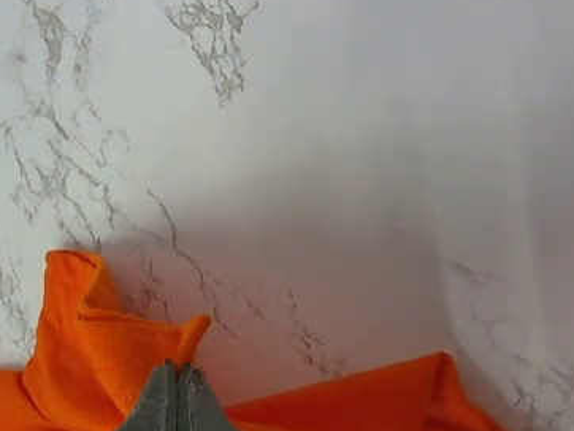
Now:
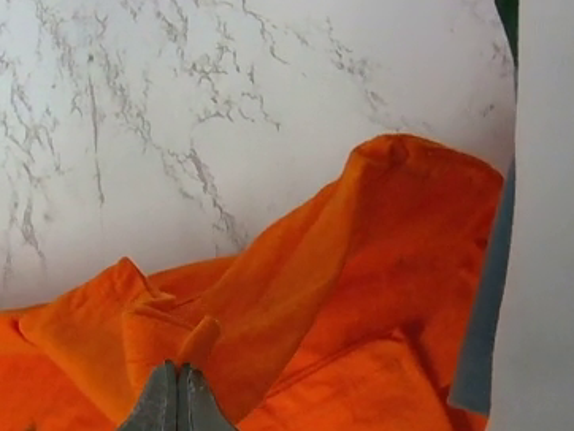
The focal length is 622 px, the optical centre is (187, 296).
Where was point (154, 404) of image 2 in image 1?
on the gripper
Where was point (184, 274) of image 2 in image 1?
out of view
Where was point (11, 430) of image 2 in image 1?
out of view
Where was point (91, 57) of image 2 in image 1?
out of view
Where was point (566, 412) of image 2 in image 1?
out of view
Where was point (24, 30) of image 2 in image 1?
out of view
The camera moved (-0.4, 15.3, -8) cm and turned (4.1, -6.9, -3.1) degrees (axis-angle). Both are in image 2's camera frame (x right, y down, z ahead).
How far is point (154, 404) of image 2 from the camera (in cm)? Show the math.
Same point in image 1: it moves with the camera, so can't triangulate
Depth by eye ≈ 11.7 cm
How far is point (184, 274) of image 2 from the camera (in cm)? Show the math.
Same point in image 1: out of view, so can't triangulate
Depth by eye ≈ 31.3 cm
